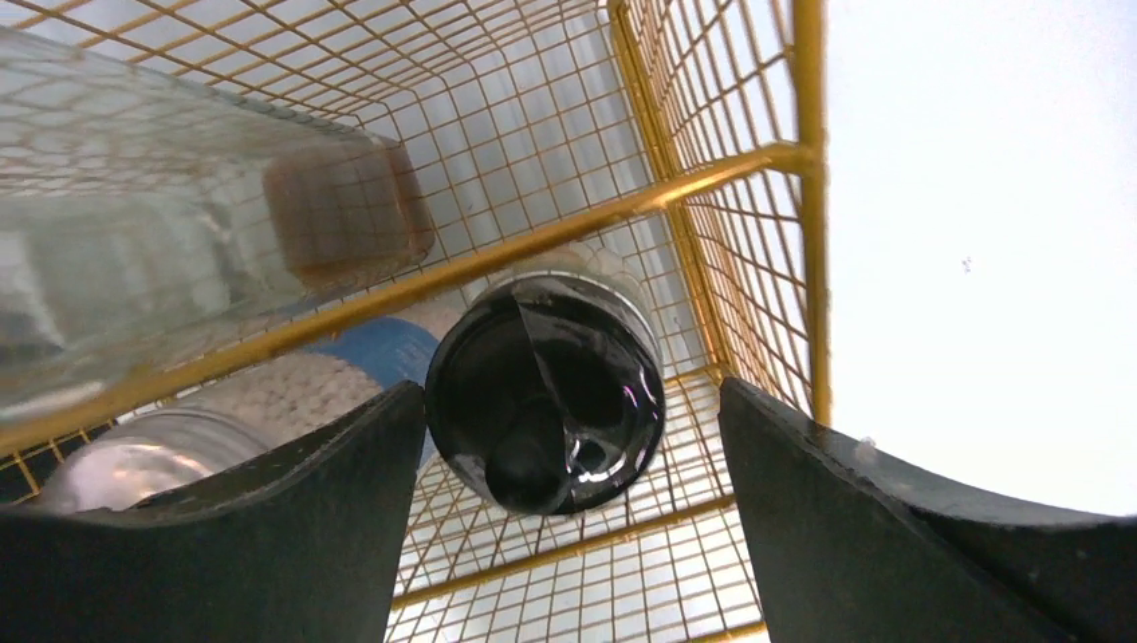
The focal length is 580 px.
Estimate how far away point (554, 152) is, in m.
0.271
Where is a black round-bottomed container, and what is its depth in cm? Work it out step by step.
Pixel: (542, 378)
Edge pixels: (539, 273), (550, 513)
Apparent size = sqrt((550 - 539)^2 + (513 - 273)^2) = 240 px
True size ≈ 5.7 cm
Depth = focal length * true size / apparent size = 580 * 5.7 / 240 = 13.8 cm
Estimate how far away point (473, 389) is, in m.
0.136
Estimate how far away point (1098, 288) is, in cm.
27.8
